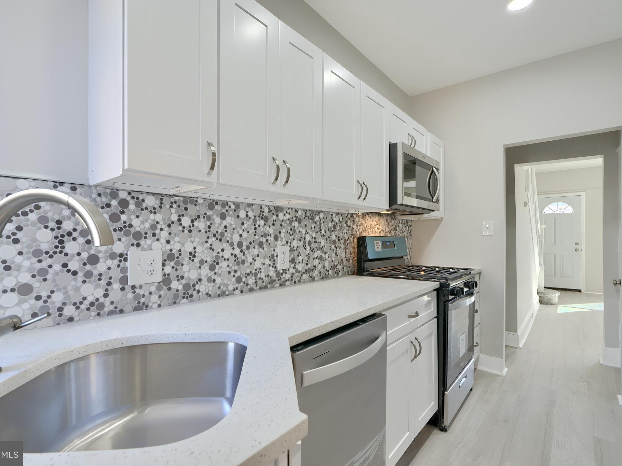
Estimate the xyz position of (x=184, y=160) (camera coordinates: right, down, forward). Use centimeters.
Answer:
(-42, -24, 98)

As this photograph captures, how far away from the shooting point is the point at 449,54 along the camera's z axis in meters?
2.51

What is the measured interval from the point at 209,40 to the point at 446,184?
2626 millimetres

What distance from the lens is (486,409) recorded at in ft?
7.03

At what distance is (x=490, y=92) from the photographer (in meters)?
2.86

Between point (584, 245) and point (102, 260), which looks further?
point (584, 245)

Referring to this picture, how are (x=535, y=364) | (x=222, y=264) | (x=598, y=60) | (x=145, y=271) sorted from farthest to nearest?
1. (x=535, y=364)
2. (x=598, y=60)
3. (x=222, y=264)
4. (x=145, y=271)

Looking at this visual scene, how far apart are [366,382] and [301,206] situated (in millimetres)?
982

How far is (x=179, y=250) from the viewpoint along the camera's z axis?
4.21 ft

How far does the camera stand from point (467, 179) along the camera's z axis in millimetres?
2935

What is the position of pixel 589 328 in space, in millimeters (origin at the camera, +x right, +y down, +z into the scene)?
(3413, 1178, 3937)

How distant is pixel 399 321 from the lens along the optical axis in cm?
150

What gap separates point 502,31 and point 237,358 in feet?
8.98

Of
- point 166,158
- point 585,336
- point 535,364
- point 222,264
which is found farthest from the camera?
point 585,336

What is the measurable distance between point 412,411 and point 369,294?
0.67m

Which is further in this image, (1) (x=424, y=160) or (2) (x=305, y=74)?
(1) (x=424, y=160)

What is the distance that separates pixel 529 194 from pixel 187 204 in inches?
185

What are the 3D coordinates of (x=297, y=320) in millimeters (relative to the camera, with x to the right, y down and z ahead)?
(-48, 298, 1046)

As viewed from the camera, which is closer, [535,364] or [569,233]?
[535,364]

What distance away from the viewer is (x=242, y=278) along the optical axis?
5.02 feet

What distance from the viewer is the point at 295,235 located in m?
1.86

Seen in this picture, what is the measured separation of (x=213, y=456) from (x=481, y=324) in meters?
3.00

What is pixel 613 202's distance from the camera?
3033 mm
